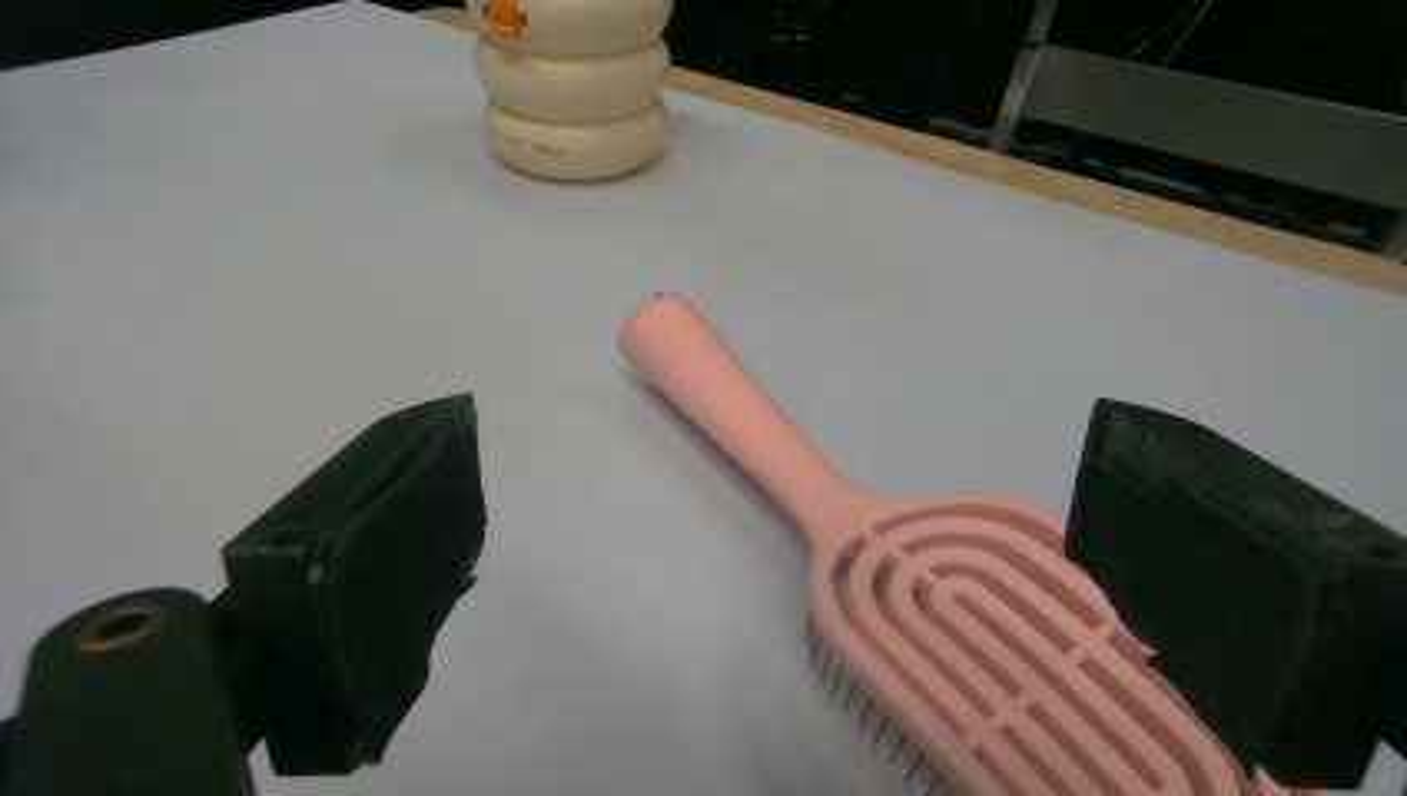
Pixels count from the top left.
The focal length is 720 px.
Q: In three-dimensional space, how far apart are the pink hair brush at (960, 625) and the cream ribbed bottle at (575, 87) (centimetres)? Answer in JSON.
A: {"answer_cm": 29.9}
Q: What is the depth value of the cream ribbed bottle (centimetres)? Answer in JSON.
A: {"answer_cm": 35.0}
